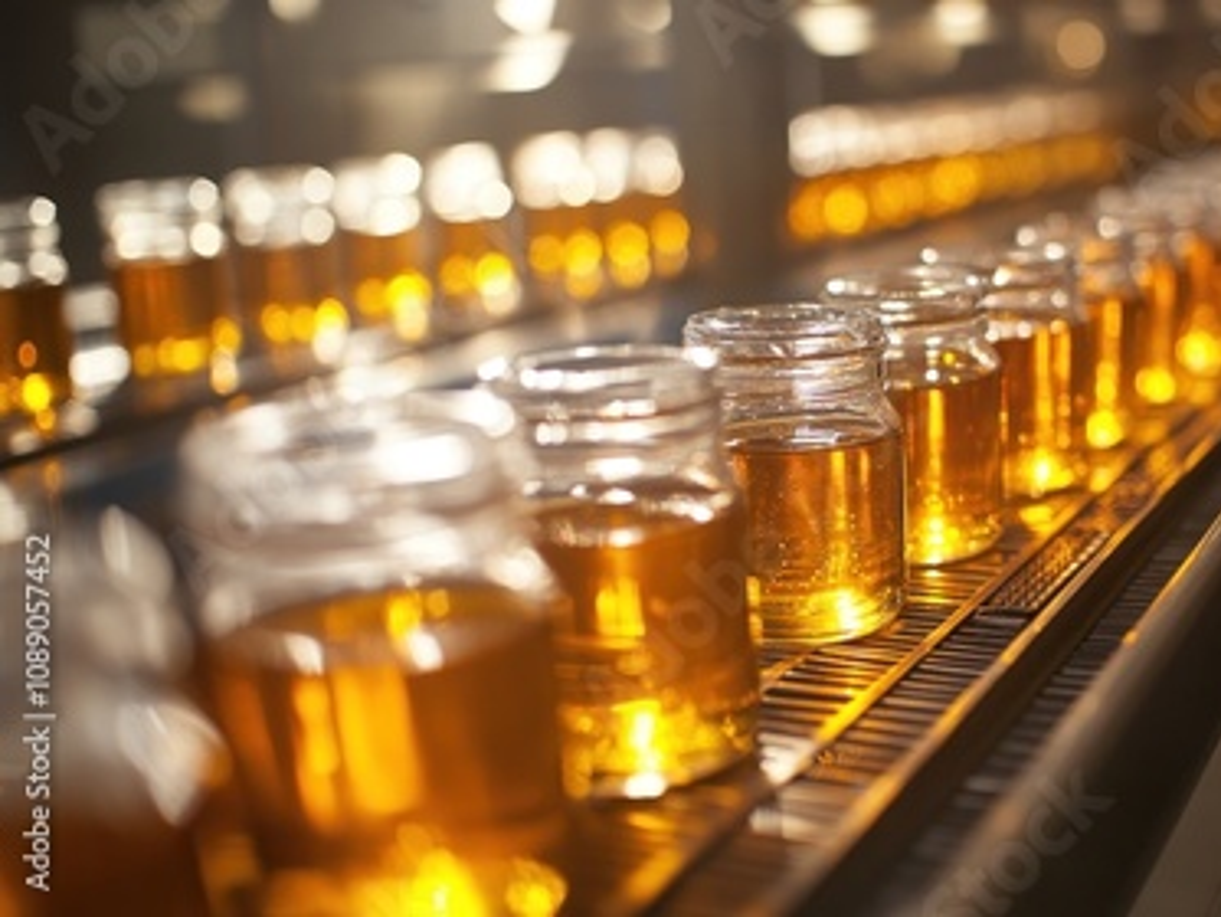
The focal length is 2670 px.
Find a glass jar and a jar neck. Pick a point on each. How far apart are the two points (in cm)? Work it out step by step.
Glass jar: pixel (639, 561), depth: about 65.5 cm
Jar neck: pixel (623, 453), depth: about 66.9 cm
Gap in the image plane: about 2.7 cm
Depth gap = 66.9 - 65.5 = 1.4 cm
Straight-line distance = sqrt(gap in the image plane^2 + depth gap^2) = sqrt(2.7^2 + 1.4^2) = 3.0 cm
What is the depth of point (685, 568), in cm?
66.1
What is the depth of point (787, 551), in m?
0.75
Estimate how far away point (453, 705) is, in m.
0.58
